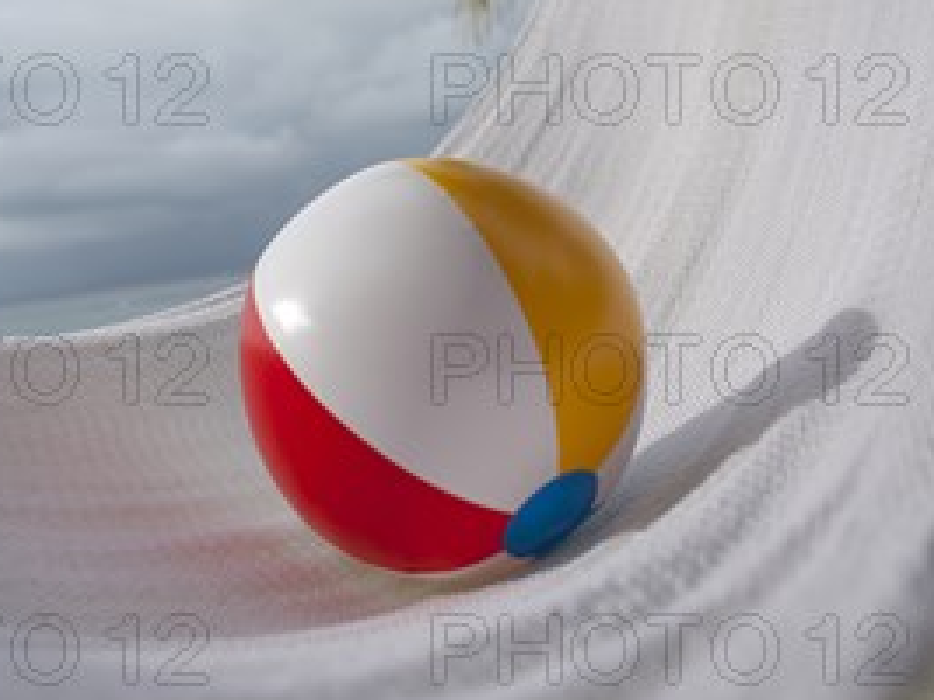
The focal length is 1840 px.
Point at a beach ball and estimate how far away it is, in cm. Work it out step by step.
Location: (442, 365)
Edge pixels: (334, 187), (550, 547)
Size in pixels = √((550 - 334)² + (547 - 187)²) = 420 px
Actual size ≈ 29.0 cm
Distance = focal length · actual size / size in pixels = 1840 · 29.0 / 420 = 127.0 cm
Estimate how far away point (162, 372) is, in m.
1.61
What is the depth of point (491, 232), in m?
1.29
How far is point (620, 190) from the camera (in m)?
1.82
